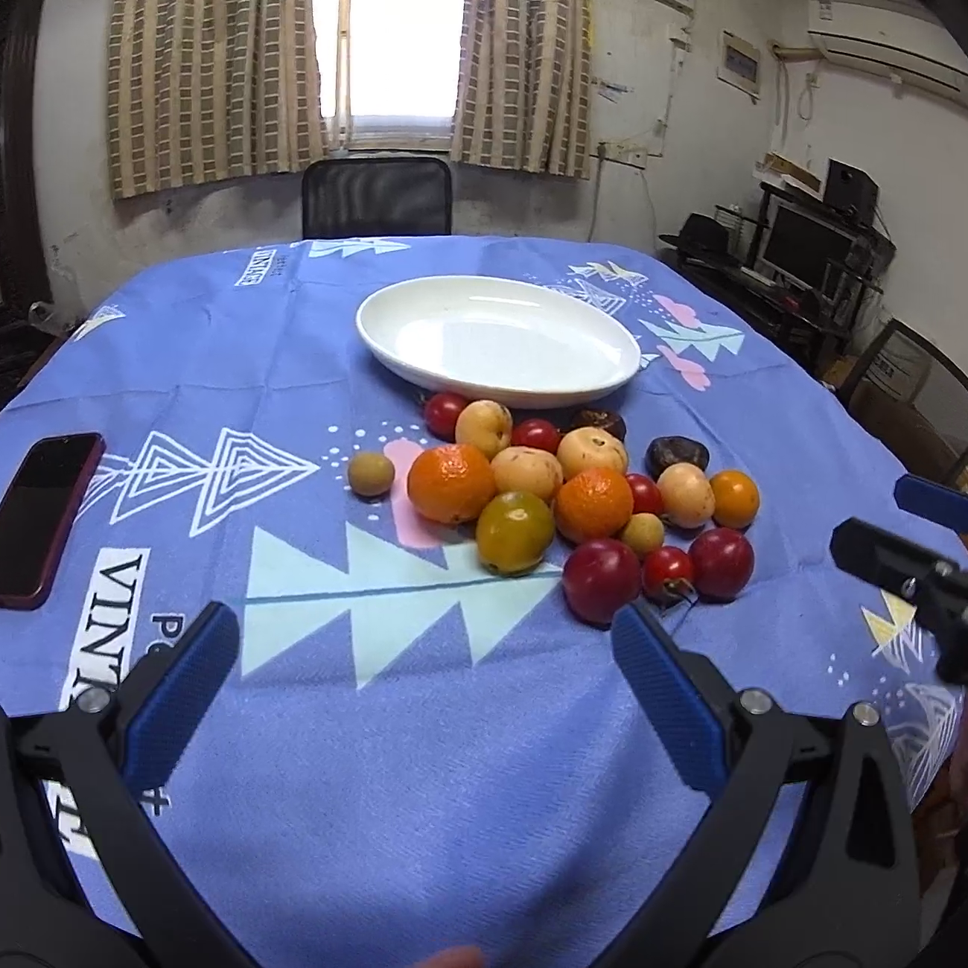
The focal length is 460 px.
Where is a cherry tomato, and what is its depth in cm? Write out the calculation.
Pixel: (541, 435)
Edge pixels: (513, 429), (561, 439)
Size in pixels = sqrt((561 - 513)^2 + (439 - 429)^2) = 49 px
Real size: about 3.2 cm
Distance = focal length * real size / size in pixels = 460 * 3.2 / 49 = 30.0 cm
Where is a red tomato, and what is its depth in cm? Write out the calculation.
Pixel: (442, 408)
Edge pixels: (434, 435), (450, 393)
Size in pixels = sqrt((450 - 434)^2 + (435 - 393)^2) = 45 px
Real size: about 3.1 cm
Distance = focal length * real size / size in pixels = 460 * 3.1 / 45 = 31.7 cm
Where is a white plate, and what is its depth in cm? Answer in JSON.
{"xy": [479, 337], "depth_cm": 42.3}
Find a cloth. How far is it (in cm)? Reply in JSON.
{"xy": [421, 761], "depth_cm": 15.4}
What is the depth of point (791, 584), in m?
0.212
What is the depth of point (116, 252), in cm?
116.9
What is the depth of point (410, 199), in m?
1.130
